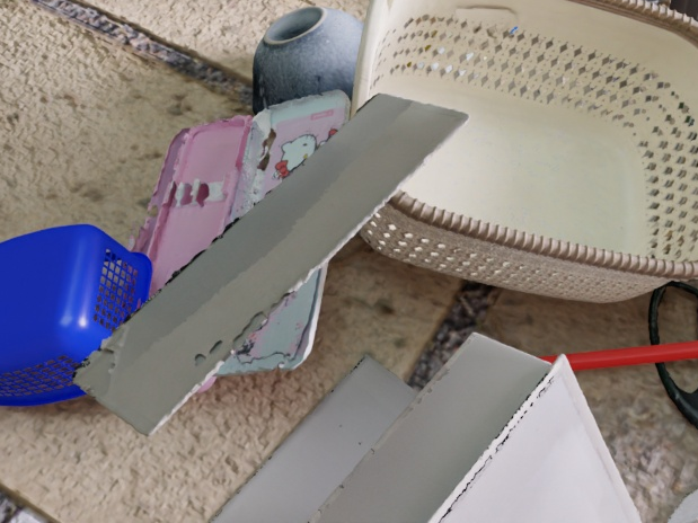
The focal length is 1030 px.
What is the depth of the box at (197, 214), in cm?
65.4
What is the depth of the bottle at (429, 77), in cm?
73.0
